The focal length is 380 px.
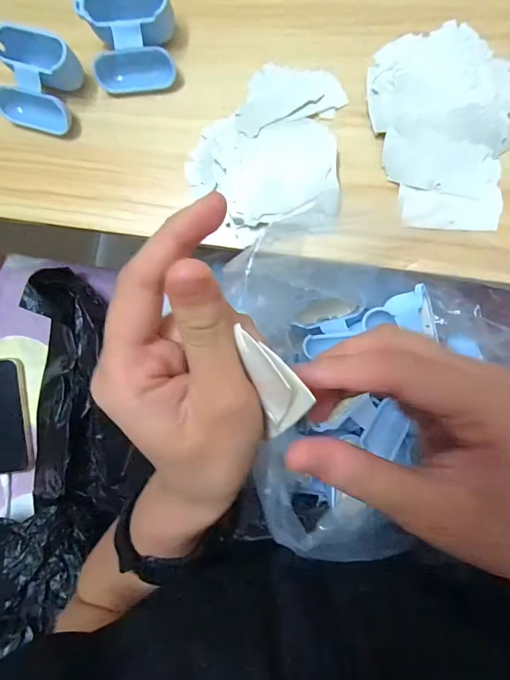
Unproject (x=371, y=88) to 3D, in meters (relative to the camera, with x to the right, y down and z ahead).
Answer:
(0.086, -0.186, 0.285)

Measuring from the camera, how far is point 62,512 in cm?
43.5

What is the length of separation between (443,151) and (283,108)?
0.12 metres

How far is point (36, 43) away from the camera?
0.970 ft

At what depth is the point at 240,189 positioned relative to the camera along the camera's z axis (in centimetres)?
28.7

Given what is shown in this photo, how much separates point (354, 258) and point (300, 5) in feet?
0.84

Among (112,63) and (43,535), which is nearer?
(112,63)

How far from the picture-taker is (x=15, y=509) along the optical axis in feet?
1.58

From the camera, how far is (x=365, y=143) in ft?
0.97

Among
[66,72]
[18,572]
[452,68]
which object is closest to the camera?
[452,68]

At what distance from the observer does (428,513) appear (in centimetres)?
13.3

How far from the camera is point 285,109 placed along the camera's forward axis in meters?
0.29

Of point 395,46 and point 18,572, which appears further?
point 18,572

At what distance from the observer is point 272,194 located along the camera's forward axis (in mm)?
285

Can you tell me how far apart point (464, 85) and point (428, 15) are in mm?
114

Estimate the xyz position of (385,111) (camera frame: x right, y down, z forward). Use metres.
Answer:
(0.096, -0.167, 0.282)

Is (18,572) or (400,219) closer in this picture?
(400,219)

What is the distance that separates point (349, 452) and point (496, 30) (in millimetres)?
373

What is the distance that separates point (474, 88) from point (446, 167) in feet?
0.17

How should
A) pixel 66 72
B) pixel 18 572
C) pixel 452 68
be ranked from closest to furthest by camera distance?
pixel 452 68
pixel 66 72
pixel 18 572

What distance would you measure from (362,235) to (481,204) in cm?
8.7

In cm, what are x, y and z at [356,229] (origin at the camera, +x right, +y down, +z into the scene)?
(7.8, -8.4, 29.3)

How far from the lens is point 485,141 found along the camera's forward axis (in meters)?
0.27
